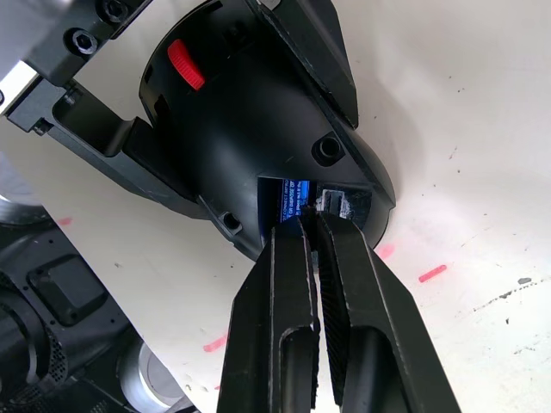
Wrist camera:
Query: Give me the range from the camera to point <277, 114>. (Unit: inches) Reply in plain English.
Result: The range from the camera to point <277, 114> is 4.0 inches.
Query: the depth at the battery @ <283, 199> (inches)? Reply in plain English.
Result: The scene depth at the battery @ <283, 199> is 4.4 inches.
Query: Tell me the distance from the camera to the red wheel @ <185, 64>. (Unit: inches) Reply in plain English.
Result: The red wheel @ <185, 64> sits 4.2 inches from the camera.
